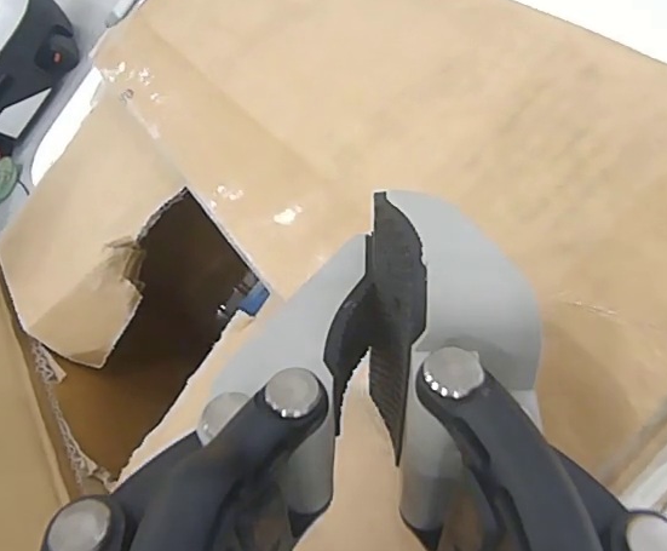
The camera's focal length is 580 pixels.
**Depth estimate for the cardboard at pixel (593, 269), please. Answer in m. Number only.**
0.127

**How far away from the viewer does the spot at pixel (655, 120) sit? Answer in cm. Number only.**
13.1

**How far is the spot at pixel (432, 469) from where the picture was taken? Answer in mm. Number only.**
88

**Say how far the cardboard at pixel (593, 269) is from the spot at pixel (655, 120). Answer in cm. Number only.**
4.1

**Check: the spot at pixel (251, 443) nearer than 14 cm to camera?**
yep

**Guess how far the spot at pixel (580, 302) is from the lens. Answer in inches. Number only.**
5.0

